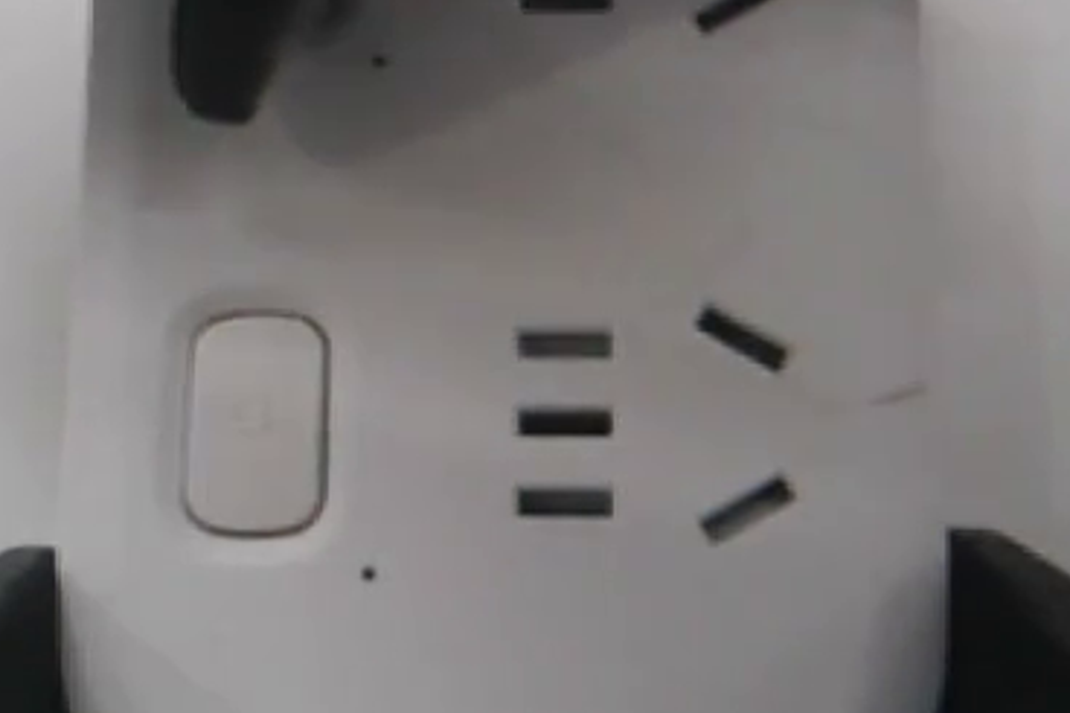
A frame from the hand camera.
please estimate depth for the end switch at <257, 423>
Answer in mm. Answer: 112 millimetres.
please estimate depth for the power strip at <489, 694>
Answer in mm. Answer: 107 millimetres.
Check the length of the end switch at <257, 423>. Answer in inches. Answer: I'd say 0.7 inches.
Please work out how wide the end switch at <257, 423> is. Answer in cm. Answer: 1.1 centimetres, roughly.
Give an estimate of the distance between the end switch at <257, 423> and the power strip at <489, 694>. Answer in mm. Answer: Around 27 millimetres.
